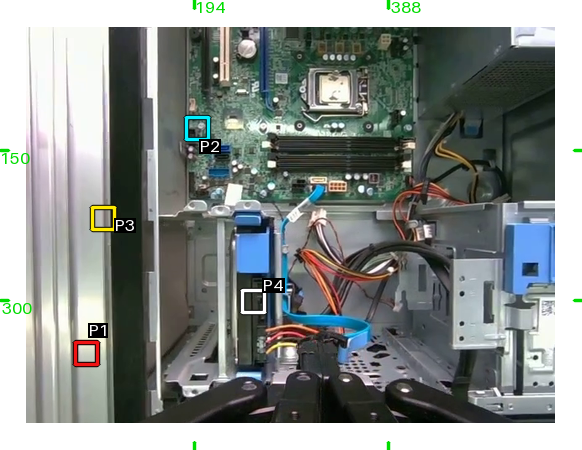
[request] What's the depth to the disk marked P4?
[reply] 22.7 centimetres
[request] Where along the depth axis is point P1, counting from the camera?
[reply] 37.4 centimetres
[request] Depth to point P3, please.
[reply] 37.7 centimetres
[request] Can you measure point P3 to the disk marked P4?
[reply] 24.8 centimetres
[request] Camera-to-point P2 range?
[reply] 35.9 centimetres
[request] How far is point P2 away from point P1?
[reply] 28.6 centimetres
